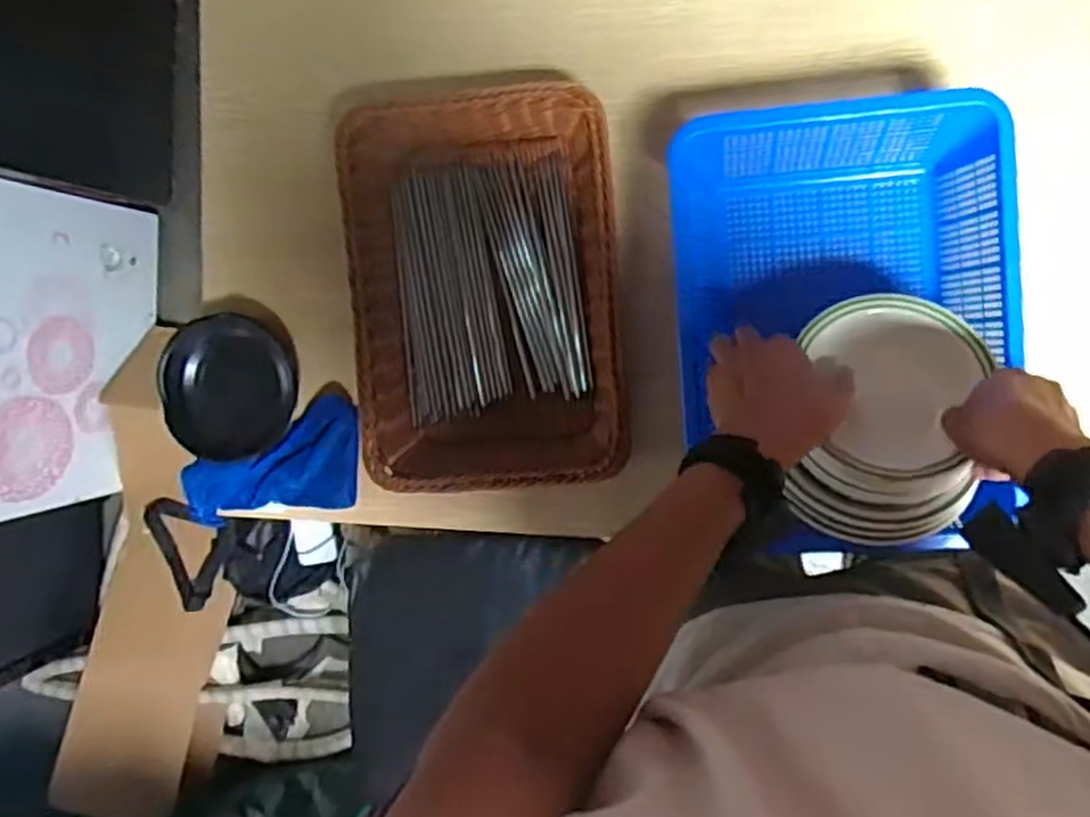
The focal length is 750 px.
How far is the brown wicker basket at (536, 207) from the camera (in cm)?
69.5
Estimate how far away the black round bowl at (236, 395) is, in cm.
76.8
